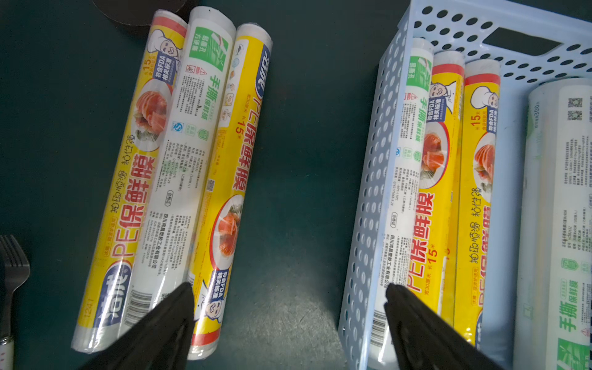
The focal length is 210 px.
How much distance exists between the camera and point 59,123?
0.754 ft

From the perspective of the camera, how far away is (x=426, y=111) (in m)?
0.200

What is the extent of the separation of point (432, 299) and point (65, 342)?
366mm

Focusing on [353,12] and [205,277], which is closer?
[205,277]

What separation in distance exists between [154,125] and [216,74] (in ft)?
0.251

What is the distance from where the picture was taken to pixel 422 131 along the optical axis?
0.649ft

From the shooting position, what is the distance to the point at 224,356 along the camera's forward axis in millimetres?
217

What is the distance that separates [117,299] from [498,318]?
0.391 metres

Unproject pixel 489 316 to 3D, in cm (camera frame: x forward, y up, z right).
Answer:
(23.1, -14.3, 22.0)

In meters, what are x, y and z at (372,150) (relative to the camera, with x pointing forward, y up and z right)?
(0.211, 0.028, 0.081)

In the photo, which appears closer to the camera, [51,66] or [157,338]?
[157,338]

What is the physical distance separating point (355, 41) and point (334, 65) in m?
0.040

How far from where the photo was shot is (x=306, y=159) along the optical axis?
0.240m

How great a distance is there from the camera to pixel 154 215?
0.594 feet

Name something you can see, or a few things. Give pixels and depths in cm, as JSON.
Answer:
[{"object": "light-blue basket", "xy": [374, 192], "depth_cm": 18.6}]

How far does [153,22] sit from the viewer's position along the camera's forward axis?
209mm

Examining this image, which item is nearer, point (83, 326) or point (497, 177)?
point (83, 326)

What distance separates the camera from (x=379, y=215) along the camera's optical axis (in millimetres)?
163
